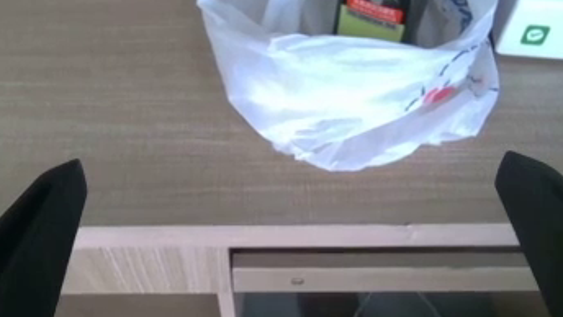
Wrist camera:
**Question:** For the spot at (508, 262) and the bag at (346, 74), which is farther from the camera?
**Answer:** That's the spot at (508, 262).

**Question:** Compute the norm of the vector from the spot at (275, 206) to the bag at (346, 74). (in cm)
**Answer:** I'd say 9.3 centimeters.

**Question:** quick q: the spot at (229, 208) under 59 centimeters from the cam?
**Answer:** yes

**Question:** How far does the camera sit from the spot at (10, 102)? (in cm)
**Answer:** Somewhere near 38.6 centimeters.

**Question:** What's the camera's distance to the spot at (275, 206)? (in cm)
**Answer:** That's 34.6 centimeters.

